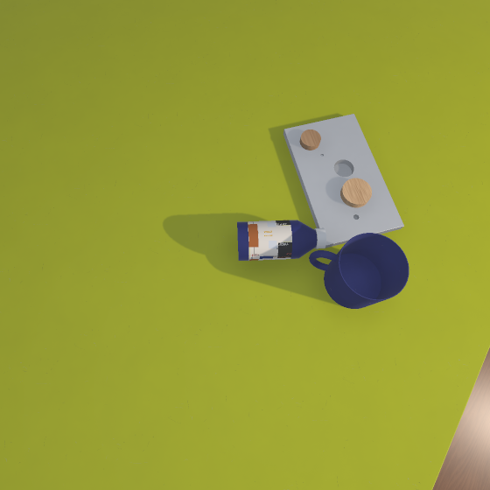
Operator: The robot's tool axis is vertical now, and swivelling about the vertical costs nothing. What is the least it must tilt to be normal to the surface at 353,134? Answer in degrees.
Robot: roughly 0 deg
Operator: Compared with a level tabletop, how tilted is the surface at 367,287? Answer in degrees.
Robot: roughly 0 deg
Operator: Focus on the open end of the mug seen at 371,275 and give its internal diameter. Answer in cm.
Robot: roughly 8 cm
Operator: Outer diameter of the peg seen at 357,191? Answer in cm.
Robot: roughly 5 cm
